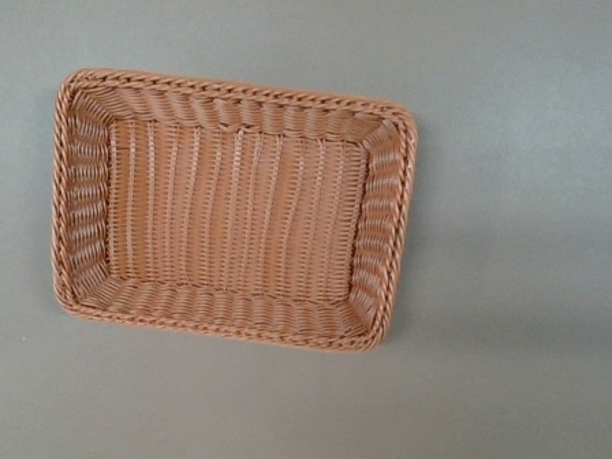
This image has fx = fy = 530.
Input: Let me know the depth of the yellow basket.
(A) 31.8 centimetres
(B) 57.1 centimetres
Output: (B) 57.1 centimetres
Input: Can you estimate how long the yellow basket is?
(A) 78.3 centimetres
(B) 34.3 centimetres
(C) 51.8 centimetres
Output: (B) 34.3 centimetres
Input: I'm wondering whether the yellow basket is less wide than 32 centimetres.
(A) Yes
(B) No
Output: (A) Yes
